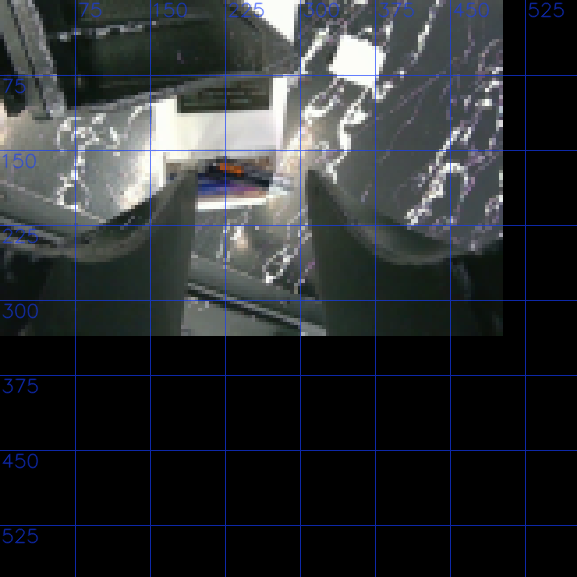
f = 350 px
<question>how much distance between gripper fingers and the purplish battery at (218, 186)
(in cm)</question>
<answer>1.7 cm</answer>
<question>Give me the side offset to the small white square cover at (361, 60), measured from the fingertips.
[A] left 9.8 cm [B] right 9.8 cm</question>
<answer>B</answer>
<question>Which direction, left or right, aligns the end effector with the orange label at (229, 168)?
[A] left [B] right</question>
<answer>A</answer>
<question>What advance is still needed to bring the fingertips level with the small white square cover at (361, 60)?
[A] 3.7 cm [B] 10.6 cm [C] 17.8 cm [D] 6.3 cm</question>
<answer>C</answer>
